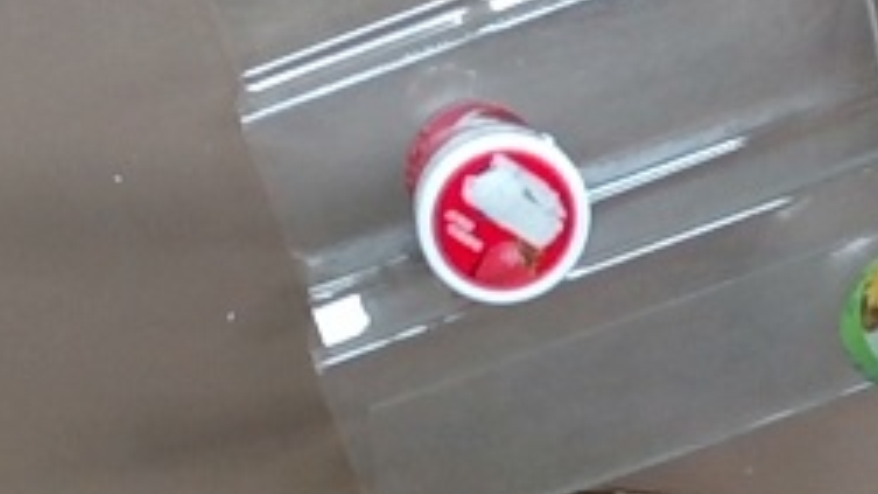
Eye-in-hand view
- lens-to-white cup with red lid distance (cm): 41.5
